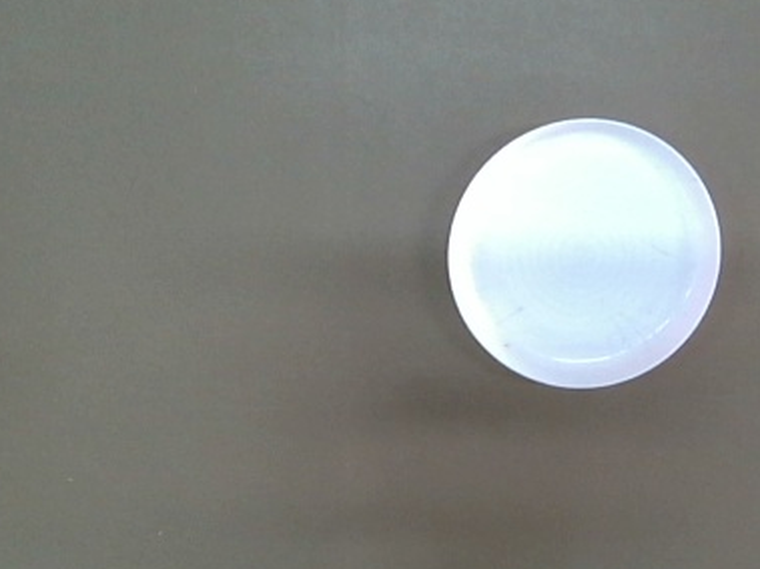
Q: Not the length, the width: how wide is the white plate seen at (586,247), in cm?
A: 18.4
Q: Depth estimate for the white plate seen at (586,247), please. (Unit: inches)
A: 21.4
